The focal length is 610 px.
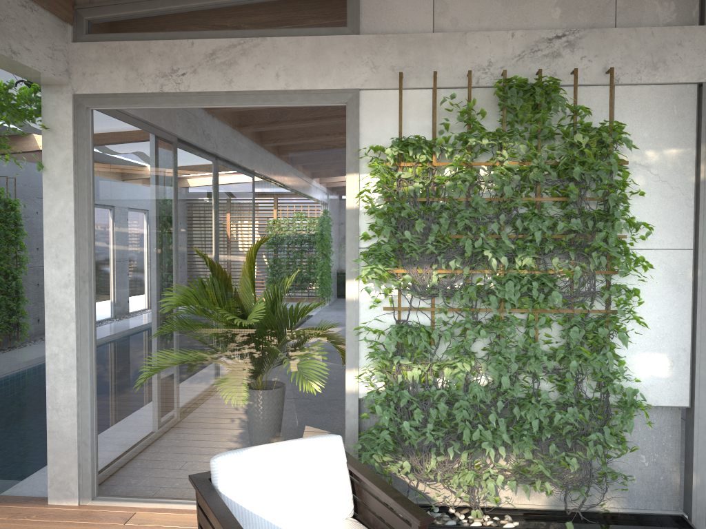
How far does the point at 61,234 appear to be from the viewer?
391 cm

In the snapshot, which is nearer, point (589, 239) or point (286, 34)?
point (589, 239)

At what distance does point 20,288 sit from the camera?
9.78m

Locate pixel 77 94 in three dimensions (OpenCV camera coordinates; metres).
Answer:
(-1.74, -1.08, 3.87)

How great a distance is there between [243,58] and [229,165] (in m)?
0.66

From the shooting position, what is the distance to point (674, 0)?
3558 millimetres

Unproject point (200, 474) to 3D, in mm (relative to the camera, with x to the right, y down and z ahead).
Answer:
(-704, 971, 2819)

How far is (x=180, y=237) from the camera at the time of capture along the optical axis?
12.8 feet

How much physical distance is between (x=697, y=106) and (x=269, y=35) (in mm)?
2581

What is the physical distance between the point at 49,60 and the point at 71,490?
2710 mm

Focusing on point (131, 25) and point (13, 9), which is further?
point (131, 25)

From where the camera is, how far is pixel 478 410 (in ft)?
11.8

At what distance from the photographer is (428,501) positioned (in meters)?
3.65

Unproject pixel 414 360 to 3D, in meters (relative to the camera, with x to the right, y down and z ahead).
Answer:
(0.35, 0.55, 3.53)

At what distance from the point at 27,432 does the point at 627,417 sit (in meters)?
5.20

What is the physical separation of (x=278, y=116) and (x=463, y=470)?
2.42 m

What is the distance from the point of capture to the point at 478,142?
3.42 m

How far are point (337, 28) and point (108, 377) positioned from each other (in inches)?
104

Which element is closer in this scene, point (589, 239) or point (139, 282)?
point (589, 239)

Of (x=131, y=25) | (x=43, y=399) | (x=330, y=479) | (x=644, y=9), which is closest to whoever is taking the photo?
(x=330, y=479)

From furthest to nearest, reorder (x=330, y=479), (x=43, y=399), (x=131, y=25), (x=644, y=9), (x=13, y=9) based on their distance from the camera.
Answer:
1. (x=43, y=399)
2. (x=131, y=25)
3. (x=644, y=9)
4. (x=13, y=9)
5. (x=330, y=479)

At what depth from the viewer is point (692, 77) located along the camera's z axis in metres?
3.53

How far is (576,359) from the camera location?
11.4ft
